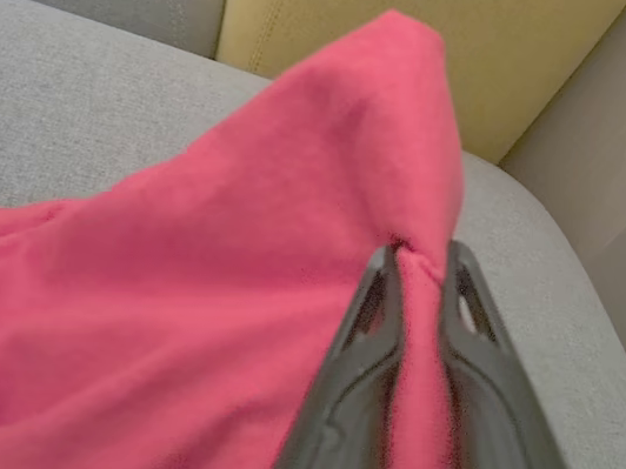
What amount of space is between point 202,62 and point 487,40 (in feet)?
0.765

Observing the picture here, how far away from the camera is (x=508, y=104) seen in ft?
1.666

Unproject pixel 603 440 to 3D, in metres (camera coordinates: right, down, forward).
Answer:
(0.150, 0.108, 0.297)

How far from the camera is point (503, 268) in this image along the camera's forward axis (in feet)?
1.168

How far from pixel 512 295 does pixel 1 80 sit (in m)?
0.295

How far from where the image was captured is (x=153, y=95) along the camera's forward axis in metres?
0.339

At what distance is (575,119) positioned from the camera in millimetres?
496

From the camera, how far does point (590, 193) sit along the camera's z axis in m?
0.469

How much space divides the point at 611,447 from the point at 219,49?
438 millimetres

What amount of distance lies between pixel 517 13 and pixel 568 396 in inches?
11.72

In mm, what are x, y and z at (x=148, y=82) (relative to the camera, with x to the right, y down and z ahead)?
(-93, -87, 345)

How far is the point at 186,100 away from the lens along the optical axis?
34.6 centimetres

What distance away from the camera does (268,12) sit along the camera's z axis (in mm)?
465

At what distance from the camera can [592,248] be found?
45.6cm

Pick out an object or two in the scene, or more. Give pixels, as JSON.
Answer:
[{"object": "garment", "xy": [131, 328]}]
